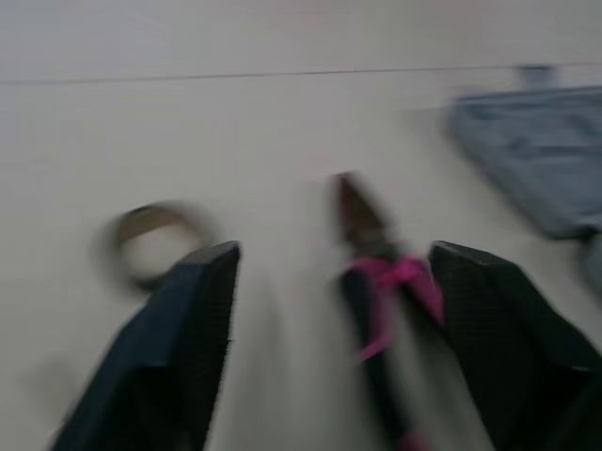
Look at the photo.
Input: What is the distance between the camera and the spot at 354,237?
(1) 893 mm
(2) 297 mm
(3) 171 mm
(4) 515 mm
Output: (3) 171 mm
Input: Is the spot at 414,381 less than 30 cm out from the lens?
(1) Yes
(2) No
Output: (1) Yes
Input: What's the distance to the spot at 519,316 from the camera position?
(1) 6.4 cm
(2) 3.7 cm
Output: (1) 6.4 cm
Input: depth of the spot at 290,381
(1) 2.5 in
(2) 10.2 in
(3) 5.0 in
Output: (3) 5.0 in
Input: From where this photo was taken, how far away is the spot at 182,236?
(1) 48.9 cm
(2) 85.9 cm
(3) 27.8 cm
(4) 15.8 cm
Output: (4) 15.8 cm
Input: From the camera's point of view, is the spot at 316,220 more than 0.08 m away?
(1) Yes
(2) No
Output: (1) Yes
